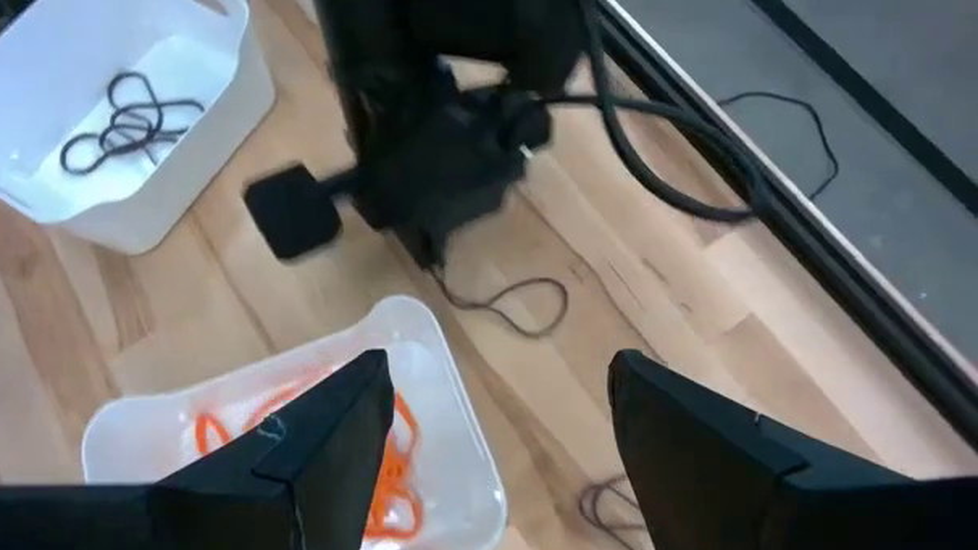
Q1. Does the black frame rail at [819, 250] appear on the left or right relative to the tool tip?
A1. right

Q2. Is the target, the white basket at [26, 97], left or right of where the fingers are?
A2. left

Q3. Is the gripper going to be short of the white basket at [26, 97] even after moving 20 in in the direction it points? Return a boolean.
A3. False

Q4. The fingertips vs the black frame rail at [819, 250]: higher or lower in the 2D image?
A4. Lower

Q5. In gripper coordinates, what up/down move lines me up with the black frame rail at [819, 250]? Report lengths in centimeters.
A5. 4.7 down

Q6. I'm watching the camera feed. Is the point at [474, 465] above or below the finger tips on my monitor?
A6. Below

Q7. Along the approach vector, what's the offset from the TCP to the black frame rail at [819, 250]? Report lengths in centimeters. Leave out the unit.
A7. 25.4

